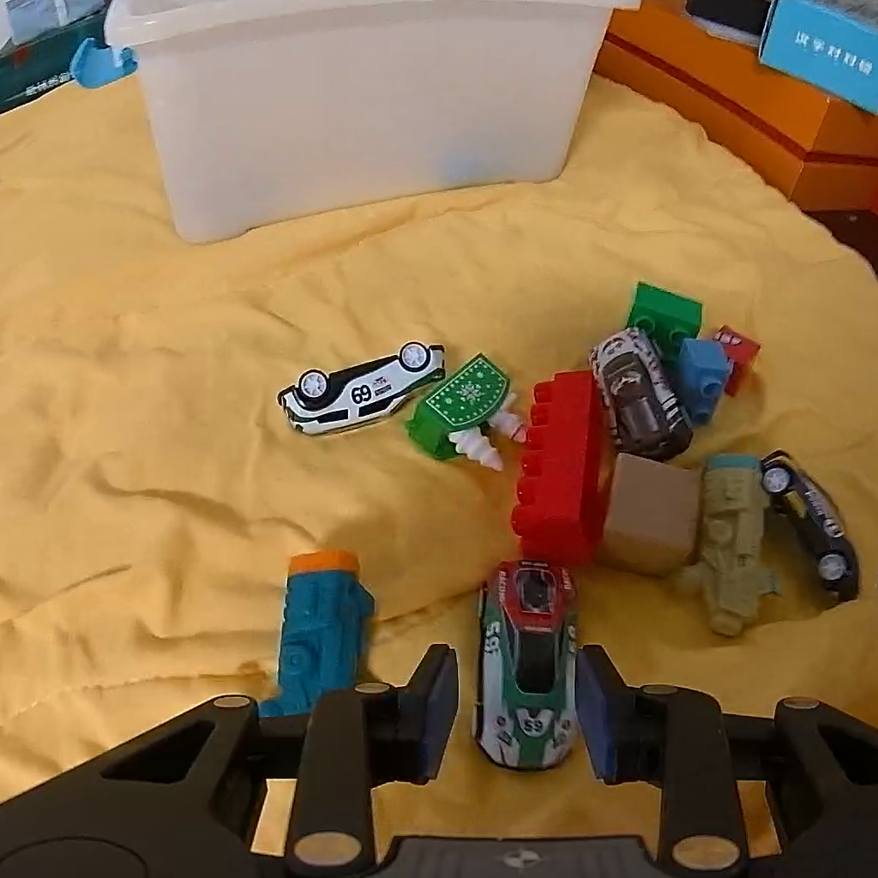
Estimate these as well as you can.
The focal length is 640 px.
- In a frame centered on the red brick at pixel (559,473) with image x pointing right, is the x coordinate of the teal toy at pixel (323,636) positive or negative?
= negative
- To move the yellow cloth at pixel (87,422) off the picture by the shortest route, should it be slid left or right?
= left
- Suppose something hits the tan cube at pixel (649,512) on the side opposite the teal toy at pixel (323,636). Does the tan cube at pixel (649,512) move right or left in the image?
= left
- If this photo were cropped to just its right half, would most of the striped car at pixel (640,405) survive the crop?
= yes
